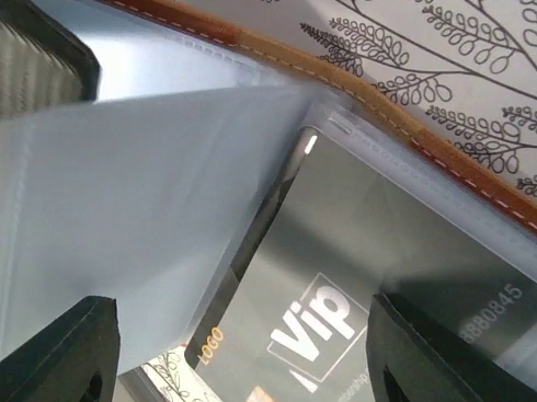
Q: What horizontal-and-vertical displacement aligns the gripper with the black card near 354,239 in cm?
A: Right by 2.1 centimetres / up by 1.5 centimetres.
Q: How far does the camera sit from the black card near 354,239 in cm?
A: 9.5 centimetres.
